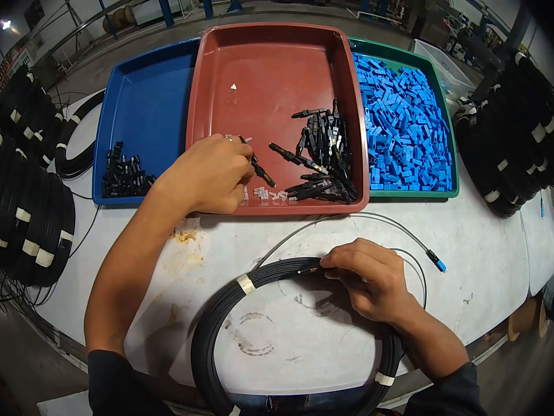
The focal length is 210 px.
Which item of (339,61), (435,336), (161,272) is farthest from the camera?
(339,61)

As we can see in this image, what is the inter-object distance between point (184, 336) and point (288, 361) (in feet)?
0.508

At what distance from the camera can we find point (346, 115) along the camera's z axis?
12.75 inches

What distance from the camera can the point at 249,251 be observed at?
0.304 metres

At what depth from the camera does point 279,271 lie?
0.255m

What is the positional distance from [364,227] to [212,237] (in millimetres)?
237

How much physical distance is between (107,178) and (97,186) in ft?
0.090

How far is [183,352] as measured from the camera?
238 millimetres

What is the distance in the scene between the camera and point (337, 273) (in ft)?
0.753

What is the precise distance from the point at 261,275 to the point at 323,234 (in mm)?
118

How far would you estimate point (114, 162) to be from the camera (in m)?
0.324

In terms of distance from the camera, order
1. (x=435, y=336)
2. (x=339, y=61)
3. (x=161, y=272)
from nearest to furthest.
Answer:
(x=435, y=336), (x=161, y=272), (x=339, y=61)

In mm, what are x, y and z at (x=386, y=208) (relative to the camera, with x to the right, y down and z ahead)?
(188, 0, 332)

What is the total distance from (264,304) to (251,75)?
379mm

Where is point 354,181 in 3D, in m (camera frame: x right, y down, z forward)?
(0.119, -0.041, 0.312)

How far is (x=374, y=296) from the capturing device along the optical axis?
0.196m

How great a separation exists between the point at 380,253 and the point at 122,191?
1.353 feet

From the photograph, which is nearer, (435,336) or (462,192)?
(435,336)

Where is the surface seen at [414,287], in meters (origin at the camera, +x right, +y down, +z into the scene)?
(0.226, 0.129, 0.277)

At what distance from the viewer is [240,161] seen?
0.799 ft

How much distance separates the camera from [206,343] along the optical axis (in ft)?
0.737

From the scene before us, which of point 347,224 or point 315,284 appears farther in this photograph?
point 347,224
